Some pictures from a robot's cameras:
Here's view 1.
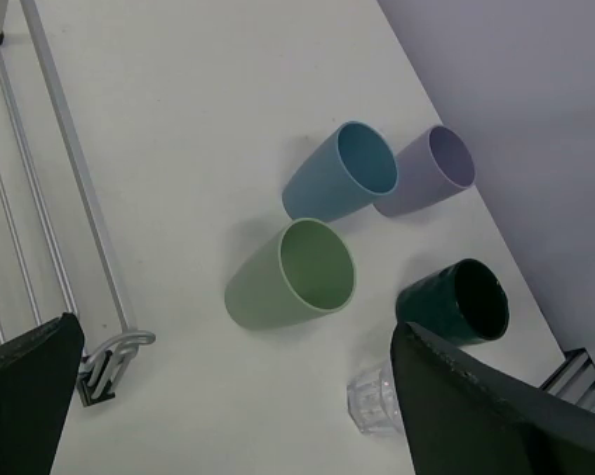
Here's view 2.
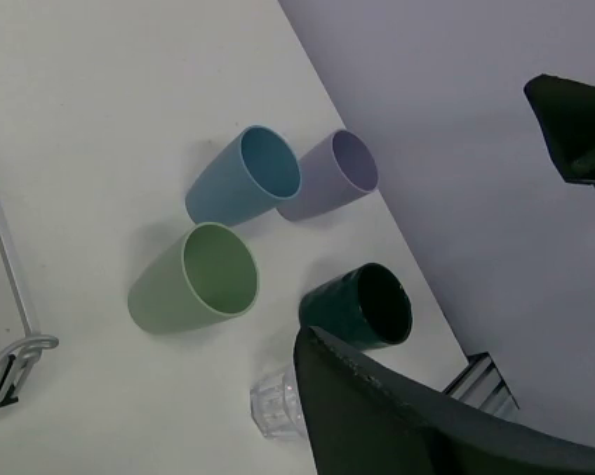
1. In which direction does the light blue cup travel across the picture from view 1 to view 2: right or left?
left
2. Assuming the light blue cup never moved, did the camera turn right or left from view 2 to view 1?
left
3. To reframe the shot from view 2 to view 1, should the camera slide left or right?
left
